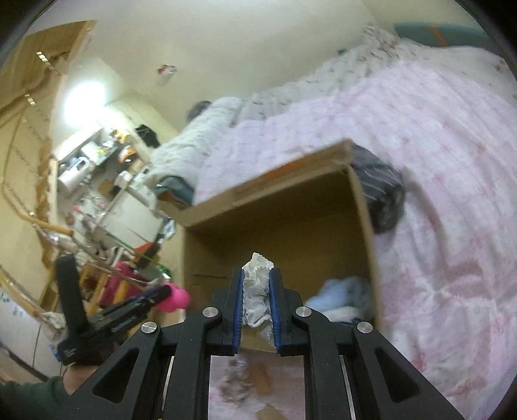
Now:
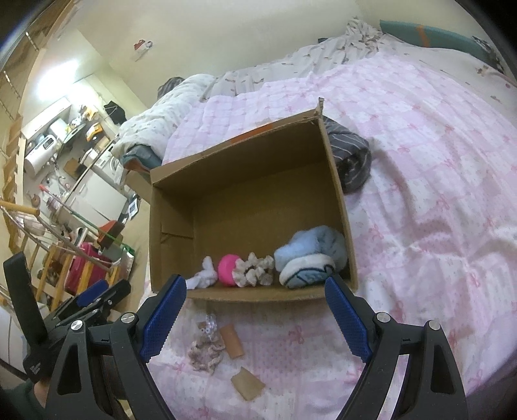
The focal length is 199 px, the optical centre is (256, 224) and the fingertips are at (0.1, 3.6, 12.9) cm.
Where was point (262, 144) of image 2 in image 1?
[293, 192]
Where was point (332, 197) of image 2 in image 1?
[363, 246]
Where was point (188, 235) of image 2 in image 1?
[222, 274]
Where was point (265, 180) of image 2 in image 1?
[298, 222]
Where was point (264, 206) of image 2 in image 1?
[297, 250]
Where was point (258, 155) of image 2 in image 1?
[288, 202]
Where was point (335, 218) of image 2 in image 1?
[367, 265]
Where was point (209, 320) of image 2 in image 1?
[240, 359]
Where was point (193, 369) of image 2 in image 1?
[221, 400]
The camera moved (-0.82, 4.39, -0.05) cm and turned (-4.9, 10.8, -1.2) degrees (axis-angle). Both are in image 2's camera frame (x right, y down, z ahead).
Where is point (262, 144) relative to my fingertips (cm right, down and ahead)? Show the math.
In image 1: (293, 192)
Lens distortion: too large to triangulate
Depth ~ 23.5 cm
Right of the camera ~ 0.7 cm
Down from the camera ~ -10.0 cm
Offset = (right, down, depth) - fingertips = (0.7, -10.0, 23.5) - (0.1, 3.6, 12.9) = (0.6, -13.6, 10.6) cm
Between the fingers? no
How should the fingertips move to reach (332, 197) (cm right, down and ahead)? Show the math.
In image 1: (363, 246)
Lens distortion: too large to triangulate
Depth ~ 26.9 cm
Right of the camera ~ 10.8 cm
Down from the camera ~ -3.8 cm
Offset = (right, down, depth) - fingertips = (10.8, -3.8, 26.9) - (0.1, 3.6, 12.9) = (10.7, -7.4, 14.0) cm
Between the fingers? no
